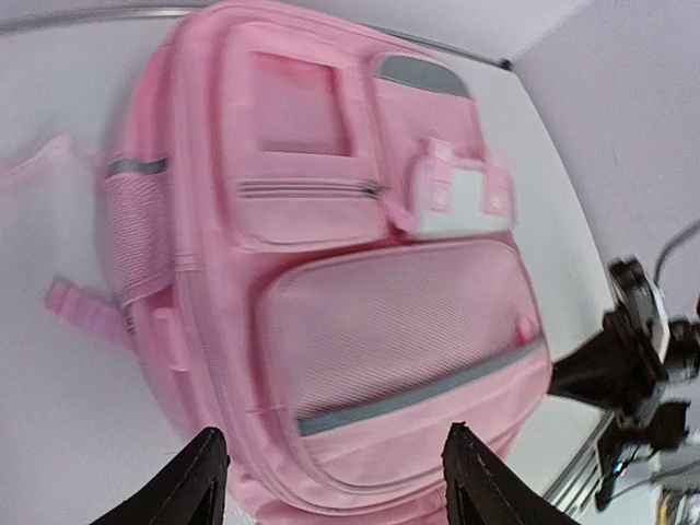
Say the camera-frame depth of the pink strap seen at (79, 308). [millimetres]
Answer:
Depth: 226 mm.
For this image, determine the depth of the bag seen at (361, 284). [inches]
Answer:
Around 8.7 in.
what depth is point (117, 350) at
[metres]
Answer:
The camera is 0.233 m from point (117, 350).
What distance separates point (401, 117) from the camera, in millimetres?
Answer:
That's 269 mm.
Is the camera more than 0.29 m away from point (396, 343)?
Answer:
no
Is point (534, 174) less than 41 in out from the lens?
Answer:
yes
